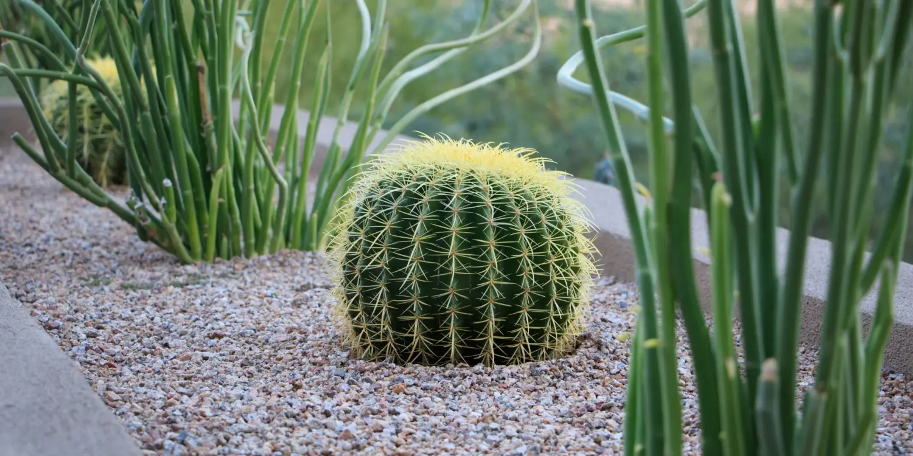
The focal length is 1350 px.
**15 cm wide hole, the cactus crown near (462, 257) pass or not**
No

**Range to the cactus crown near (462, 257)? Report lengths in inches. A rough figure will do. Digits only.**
64

